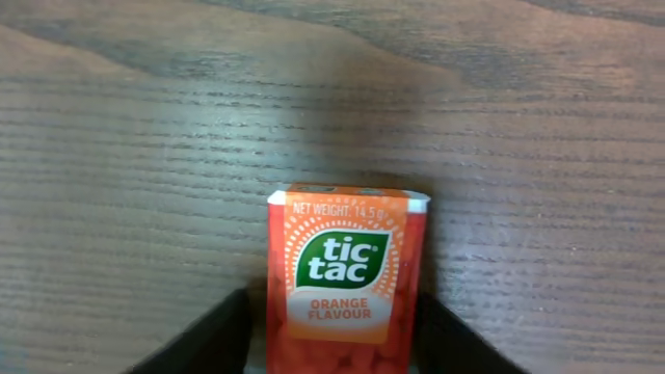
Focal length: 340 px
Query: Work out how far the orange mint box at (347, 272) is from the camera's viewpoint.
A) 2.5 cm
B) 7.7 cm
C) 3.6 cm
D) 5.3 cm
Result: B
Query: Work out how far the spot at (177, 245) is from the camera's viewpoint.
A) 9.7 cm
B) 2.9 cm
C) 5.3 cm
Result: A
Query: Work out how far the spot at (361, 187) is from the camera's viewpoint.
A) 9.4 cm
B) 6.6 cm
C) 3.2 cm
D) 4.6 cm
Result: A
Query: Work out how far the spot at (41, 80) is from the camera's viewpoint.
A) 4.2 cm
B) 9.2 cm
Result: B
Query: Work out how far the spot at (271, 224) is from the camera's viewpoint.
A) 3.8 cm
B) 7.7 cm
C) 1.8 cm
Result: B
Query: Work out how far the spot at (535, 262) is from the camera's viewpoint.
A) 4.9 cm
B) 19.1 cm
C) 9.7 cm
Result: C
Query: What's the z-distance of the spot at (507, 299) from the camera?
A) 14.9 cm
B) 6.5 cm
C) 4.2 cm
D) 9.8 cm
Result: D
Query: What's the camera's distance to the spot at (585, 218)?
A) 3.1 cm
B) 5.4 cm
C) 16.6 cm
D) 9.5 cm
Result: D
